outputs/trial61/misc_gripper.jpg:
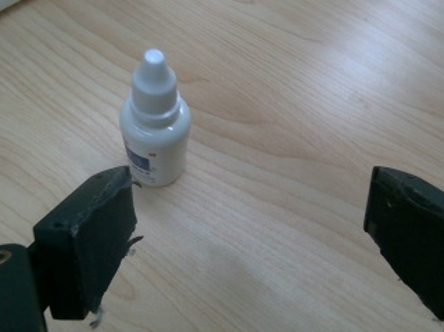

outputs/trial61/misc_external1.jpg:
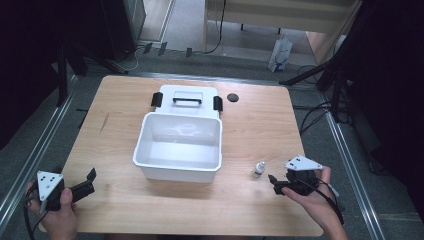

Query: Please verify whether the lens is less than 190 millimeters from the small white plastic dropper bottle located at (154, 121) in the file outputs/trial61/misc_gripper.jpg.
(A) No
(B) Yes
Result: (B)
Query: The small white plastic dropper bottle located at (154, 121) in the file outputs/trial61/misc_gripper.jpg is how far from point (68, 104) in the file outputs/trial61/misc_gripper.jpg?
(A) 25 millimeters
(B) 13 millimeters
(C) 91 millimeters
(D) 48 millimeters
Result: (C)
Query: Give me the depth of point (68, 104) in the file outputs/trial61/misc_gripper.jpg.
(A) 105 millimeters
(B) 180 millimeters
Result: (B)
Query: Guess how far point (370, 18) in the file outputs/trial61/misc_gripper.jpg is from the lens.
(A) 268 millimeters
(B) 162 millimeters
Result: (A)
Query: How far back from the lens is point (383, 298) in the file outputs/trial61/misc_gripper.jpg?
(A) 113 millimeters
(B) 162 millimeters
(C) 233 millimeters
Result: (B)
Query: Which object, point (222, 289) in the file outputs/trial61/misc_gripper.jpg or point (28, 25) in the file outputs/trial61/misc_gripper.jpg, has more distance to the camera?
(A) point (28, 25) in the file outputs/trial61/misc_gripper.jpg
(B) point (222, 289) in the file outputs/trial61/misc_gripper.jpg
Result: (A)
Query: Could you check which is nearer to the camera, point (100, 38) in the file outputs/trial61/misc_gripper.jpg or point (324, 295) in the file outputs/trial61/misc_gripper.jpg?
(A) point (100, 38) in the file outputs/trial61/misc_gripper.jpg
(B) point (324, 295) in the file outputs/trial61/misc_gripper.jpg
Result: (B)
